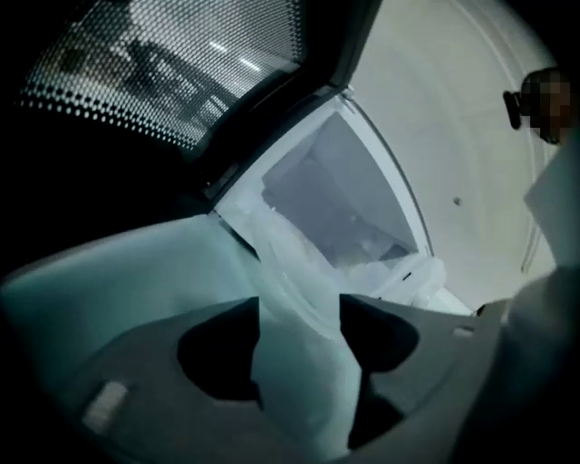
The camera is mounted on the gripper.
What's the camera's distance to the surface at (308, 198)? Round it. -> 44 cm.
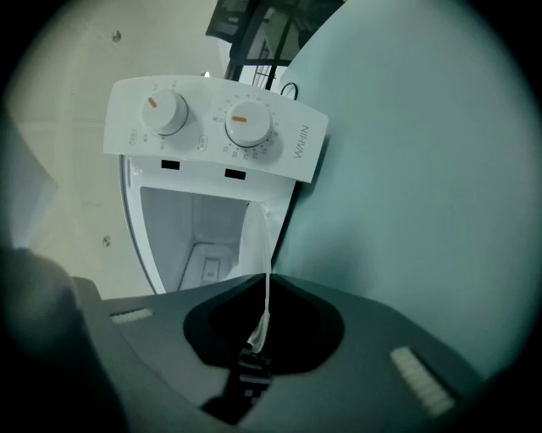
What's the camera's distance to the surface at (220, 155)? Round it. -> 11 cm.
